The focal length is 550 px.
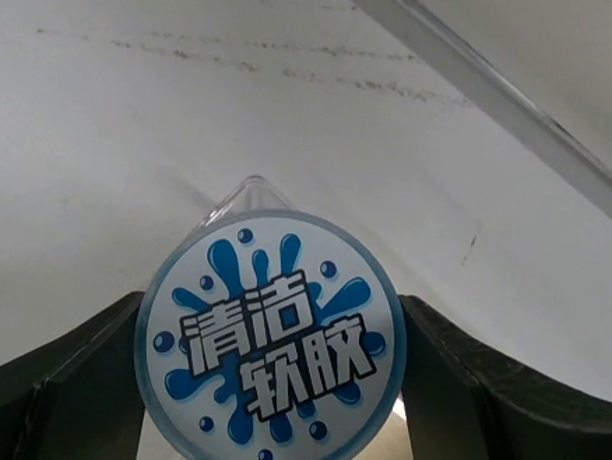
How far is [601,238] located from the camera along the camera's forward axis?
0.299 metres

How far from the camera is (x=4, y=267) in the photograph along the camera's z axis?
24.2cm

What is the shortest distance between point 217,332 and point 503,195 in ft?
0.700

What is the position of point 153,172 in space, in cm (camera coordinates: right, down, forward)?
(-7.3, -2.7, 26.1)

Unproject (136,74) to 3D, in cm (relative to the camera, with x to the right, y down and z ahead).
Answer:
(-8.3, -7.6, 26.8)

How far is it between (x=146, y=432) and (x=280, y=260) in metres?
0.153

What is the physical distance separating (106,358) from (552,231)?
0.256 m

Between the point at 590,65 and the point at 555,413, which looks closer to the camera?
the point at 555,413

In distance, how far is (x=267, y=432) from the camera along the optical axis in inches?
4.63

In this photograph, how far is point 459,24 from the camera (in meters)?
0.303

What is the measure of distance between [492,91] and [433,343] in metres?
0.236

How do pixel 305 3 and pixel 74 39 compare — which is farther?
pixel 305 3

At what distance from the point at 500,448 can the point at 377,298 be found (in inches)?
2.28

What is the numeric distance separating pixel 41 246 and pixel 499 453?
0.229m

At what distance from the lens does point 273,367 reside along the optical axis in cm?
12.3

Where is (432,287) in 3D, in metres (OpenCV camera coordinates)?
(0.064, 0.029, 0.276)

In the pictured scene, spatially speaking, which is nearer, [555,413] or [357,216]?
[555,413]

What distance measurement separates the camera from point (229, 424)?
11.8 centimetres

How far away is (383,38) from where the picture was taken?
0.975 ft

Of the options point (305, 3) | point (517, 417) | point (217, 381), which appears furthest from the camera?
point (305, 3)

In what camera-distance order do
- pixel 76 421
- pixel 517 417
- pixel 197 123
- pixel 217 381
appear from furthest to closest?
pixel 197 123 → pixel 217 381 → pixel 76 421 → pixel 517 417

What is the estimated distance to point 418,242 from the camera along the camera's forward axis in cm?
27.9

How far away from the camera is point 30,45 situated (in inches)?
10.30
